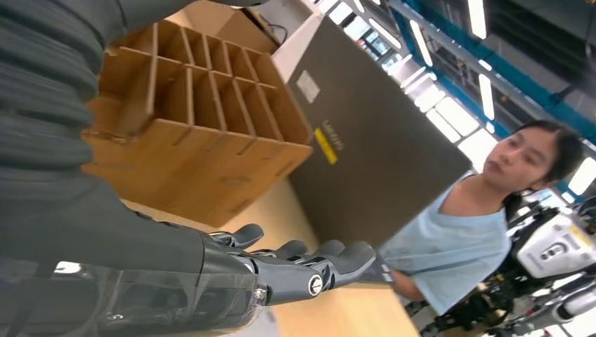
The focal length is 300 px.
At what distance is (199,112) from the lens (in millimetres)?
296

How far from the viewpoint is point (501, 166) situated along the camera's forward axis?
2.558ft

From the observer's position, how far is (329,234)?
17.75 inches

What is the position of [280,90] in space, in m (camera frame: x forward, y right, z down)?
(0.337, -0.019, -0.091)

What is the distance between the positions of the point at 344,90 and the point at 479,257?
64.4 cm

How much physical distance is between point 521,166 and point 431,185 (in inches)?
23.47

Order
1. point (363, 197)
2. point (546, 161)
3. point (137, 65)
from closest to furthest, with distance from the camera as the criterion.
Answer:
point (137, 65)
point (363, 197)
point (546, 161)

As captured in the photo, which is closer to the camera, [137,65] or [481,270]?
[137,65]

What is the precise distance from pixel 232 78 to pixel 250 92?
0.024 metres

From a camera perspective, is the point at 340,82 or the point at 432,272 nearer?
the point at 340,82

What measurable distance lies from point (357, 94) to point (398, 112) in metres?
0.078

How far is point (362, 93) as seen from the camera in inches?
16.40

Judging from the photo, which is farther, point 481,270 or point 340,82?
point 481,270

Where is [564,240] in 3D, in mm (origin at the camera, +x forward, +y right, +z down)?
(1473, 1317, 335)

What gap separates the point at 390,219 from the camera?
14.48 inches

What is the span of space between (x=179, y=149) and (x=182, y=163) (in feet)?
0.051

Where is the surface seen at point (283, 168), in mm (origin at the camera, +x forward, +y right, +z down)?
(283, -12, -3)

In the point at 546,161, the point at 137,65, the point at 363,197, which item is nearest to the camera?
the point at 137,65

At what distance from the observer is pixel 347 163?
1.403 ft

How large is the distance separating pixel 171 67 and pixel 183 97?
0.042 m

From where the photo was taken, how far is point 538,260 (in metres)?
1.527

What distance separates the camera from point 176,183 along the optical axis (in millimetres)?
265

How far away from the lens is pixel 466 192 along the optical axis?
86.1 cm
